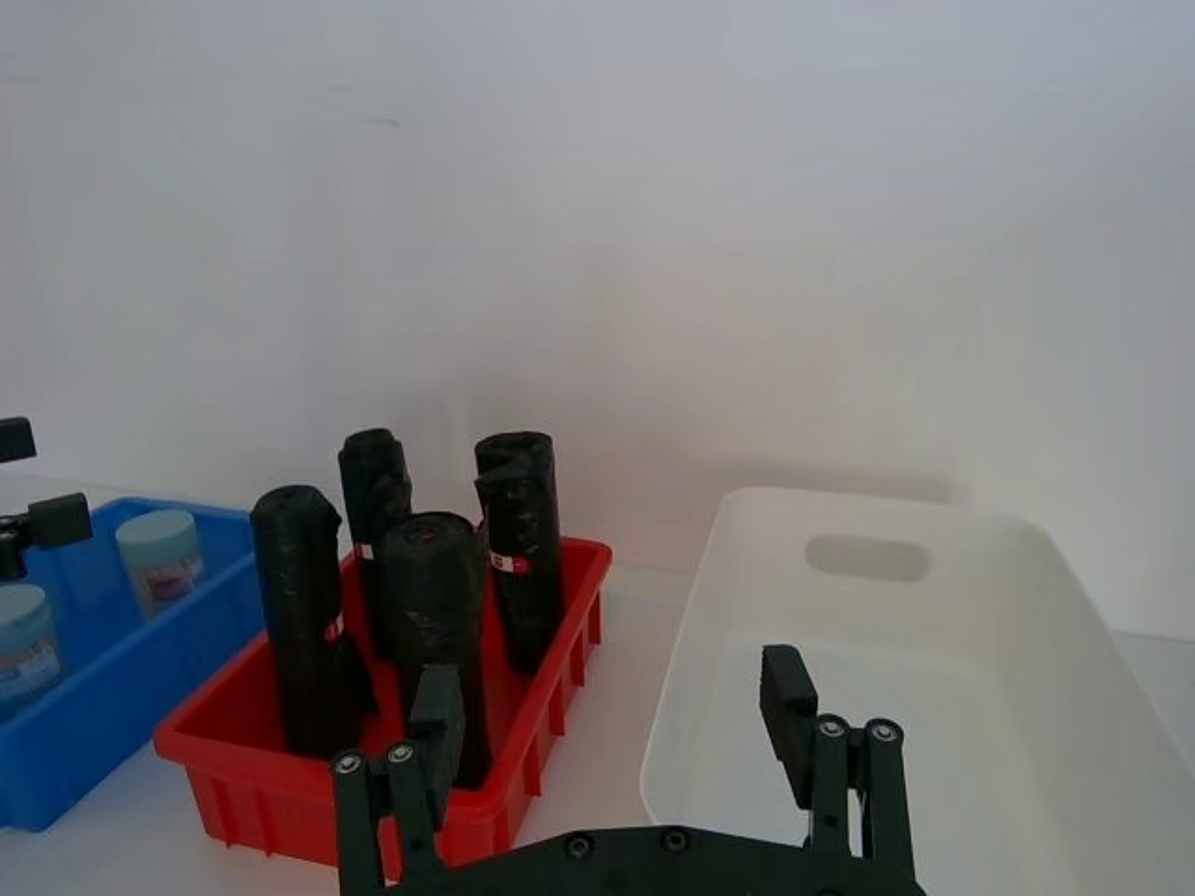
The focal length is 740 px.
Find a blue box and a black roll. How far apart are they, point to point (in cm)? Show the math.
Blue box: pixel (135, 667), depth ≈ 41.9 cm
Black roll: pixel (516, 465), depth ≈ 42.9 cm
Gap in the image plane ≈ 24.7 cm
Depth gap = 42.9 − 41.9 = 1.0 cm
Straight-line distance = √(gap in the image plane² + depth gap²) = √(24.7² + 1.0²) = 24.7 cm
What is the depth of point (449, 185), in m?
0.55
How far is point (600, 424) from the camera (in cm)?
59.1
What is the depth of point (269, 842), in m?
0.36
